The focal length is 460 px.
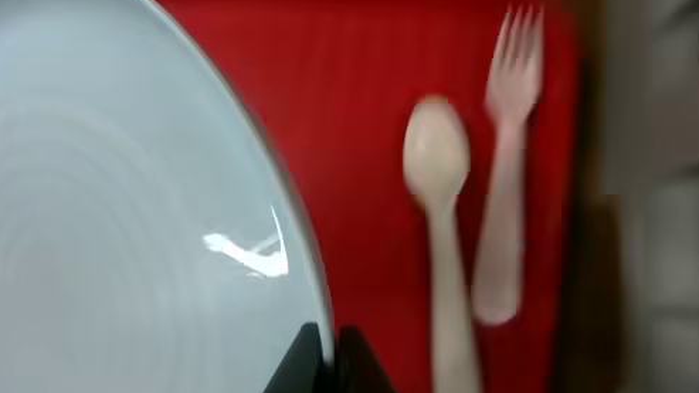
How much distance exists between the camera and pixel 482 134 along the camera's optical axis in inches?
9.03

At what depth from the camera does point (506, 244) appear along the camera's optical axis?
0.216 metres

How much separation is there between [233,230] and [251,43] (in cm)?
18.9

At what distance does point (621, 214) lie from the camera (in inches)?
8.26

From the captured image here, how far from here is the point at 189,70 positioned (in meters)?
0.104

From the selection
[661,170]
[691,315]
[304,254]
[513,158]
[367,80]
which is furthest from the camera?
[367,80]

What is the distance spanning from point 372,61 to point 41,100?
167 millimetres

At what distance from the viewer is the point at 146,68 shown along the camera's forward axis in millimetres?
107

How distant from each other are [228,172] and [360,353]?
51 millimetres

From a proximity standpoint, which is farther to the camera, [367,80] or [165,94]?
[367,80]

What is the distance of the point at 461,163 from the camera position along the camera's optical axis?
0.223 m

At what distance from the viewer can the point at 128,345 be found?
0.120 meters

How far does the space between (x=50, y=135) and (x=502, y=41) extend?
0.659 feet

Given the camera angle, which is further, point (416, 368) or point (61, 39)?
point (416, 368)

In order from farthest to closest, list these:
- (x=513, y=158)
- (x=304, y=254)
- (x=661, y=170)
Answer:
1. (x=513, y=158)
2. (x=661, y=170)
3. (x=304, y=254)

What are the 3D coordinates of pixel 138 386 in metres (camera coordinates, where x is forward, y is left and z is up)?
(0.121, 0.056, -0.050)

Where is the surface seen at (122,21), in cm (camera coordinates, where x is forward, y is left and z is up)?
(10.8, 5.5, 4.3)

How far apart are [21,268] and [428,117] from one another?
0.579 ft

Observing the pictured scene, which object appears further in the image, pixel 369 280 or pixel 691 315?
pixel 369 280

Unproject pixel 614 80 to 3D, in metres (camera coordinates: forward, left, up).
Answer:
(0.215, -0.123, 0.054)

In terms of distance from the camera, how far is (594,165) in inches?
8.40

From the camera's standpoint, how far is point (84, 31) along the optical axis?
0.112m

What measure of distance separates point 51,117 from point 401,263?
164 mm
